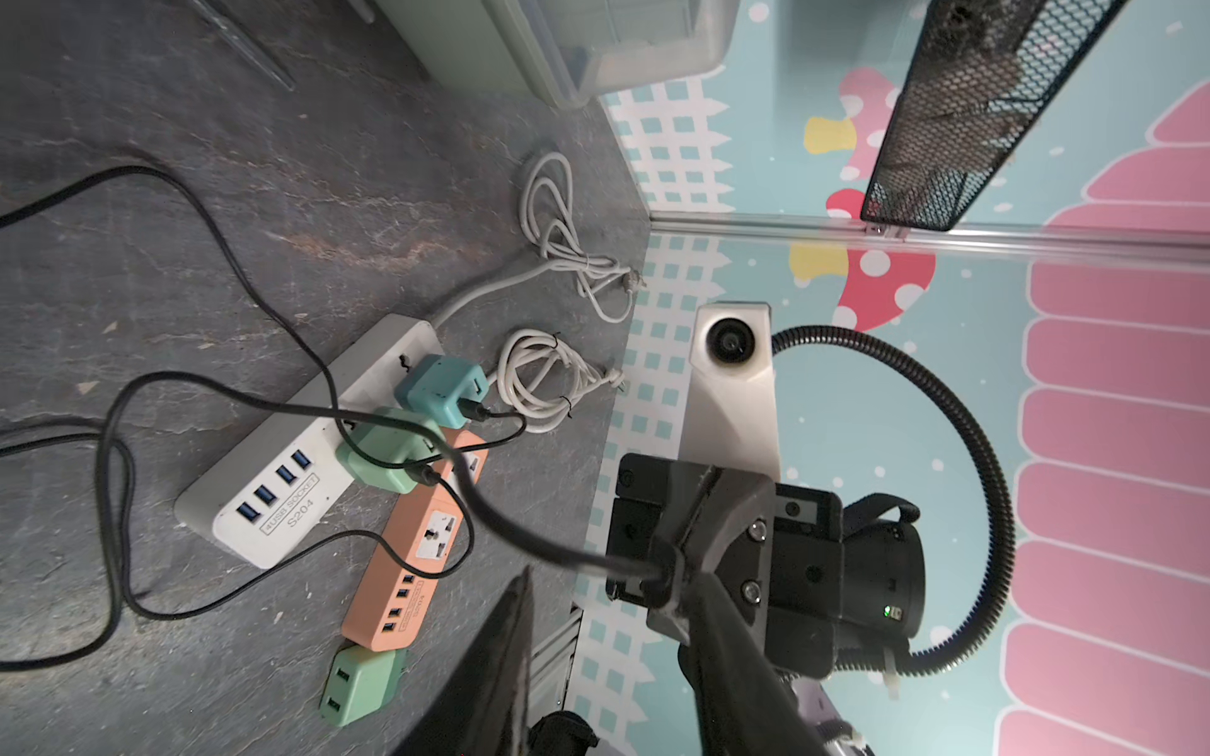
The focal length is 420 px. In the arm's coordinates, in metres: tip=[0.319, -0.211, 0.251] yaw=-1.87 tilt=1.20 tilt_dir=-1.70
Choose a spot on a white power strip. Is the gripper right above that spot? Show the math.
White power strip: pixel (266, 492)
Spot straight below the gripper: (88, 430)
Offset right in the picture ≈ 0.041 m
Offset up in the picture ≈ -0.047 m
Picture right, in the arm's axes = (cos(yaw), sin(yaw)) = (cos(-1.87), sin(-1.87)) = (-0.295, -0.956)
Picture up, in the arm's axes = (-sin(yaw), cos(yaw)) = (0.956, -0.295)
Move = offset right × picture right + offset up × picture up = 0.041 × (-0.295, -0.956) + (-0.047) × (0.956, -0.295) = (-0.057, -0.025) m
Target = tip + move = (0.319, -0.211) + (-0.057, -0.025) = (0.262, -0.236) m
Length of the move = √((-0.057)² + (-0.025)²) = 0.062 m
Lined up (within 0.02 m)? 0.062 ≥ 0.02, so no
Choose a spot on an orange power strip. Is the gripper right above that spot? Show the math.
Orange power strip: pixel (392, 600)
Spot straight below the gripper: (88, 430)
Offset right in the picture ≈ 0.098 m
Offset up in the picture ≈ -0.168 m
Picture right, in the arm's axes = (cos(yaw), sin(yaw)) = (cos(-1.87), sin(-1.87)) = (-0.295, -0.956)
Picture up, in the arm's axes = (-sin(yaw), cos(yaw)) = (0.956, -0.295)
Move = offset right × picture right + offset up × picture up = 0.098 × (-0.295, -0.956) + (-0.168) × (0.956, -0.295) = (-0.190, -0.044) m
Target = tip + move = (0.319, -0.211) + (-0.190, -0.044) = (0.129, -0.255) m
Length of the move = √((-0.190)² + (-0.044)²) = 0.195 m
Lined up (within 0.02 m)? 0.195 ≥ 0.02, so no
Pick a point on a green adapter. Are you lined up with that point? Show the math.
Green adapter: pixel (363, 678)
Spot straight below the gripper: (88, 430)
Offset right in the picture ≈ 0.071 m
Offset up in the picture ≈ -0.212 m
Picture right, in the arm's axes = (cos(yaw), sin(yaw)) = (cos(-1.87), sin(-1.87)) = (-0.295, -0.956)
Picture up, in the arm's axes = (-sin(yaw), cos(yaw)) = (0.956, -0.295)
Move = offset right × picture right + offset up × picture up = 0.071 × (-0.295, -0.956) + (-0.212) × (0.956, -0.295) = (-0.224, -0.005) m
Target = tip + move = (0.319, -0.211) + (-0.224, -0.005) = (0.095, -0.216) m
Length of the move = √((-0.224)² + (-0.005)²) = 0.224 m
Lined up (within 0.02 m)? 0.224 ≥ 0.02, so no
